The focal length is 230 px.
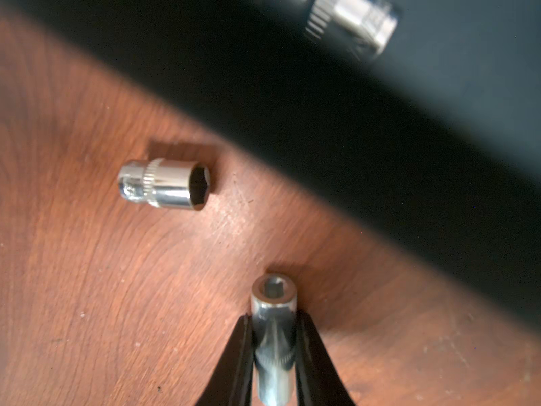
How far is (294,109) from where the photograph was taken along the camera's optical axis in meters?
0.070

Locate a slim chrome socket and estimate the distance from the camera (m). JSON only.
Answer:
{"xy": [275, 302], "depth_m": 0.076}

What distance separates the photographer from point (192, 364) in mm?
117

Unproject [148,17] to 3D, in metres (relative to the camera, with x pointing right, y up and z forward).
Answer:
(-0.037, 0.053, 0.071)

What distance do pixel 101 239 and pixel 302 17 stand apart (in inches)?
4.34

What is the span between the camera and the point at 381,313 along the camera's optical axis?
0.287ft

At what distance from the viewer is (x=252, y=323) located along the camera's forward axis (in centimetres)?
8.3

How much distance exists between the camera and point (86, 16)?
74 mm

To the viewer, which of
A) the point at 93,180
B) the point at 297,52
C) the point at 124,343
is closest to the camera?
the point at 297,52

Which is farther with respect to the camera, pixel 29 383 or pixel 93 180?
pixel 29 383

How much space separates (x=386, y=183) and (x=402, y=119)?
0.060 ft

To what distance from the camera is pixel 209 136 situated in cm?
7.8

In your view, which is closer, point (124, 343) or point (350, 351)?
point (350, 351)

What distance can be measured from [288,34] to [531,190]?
0.083 m

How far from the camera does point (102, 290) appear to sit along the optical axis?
11.2 cm

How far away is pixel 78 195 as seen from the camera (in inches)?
3.80

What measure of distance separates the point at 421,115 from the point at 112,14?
0.099 meters

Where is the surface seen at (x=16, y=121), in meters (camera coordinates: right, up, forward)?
(-0.098, 0.029, 0.091)
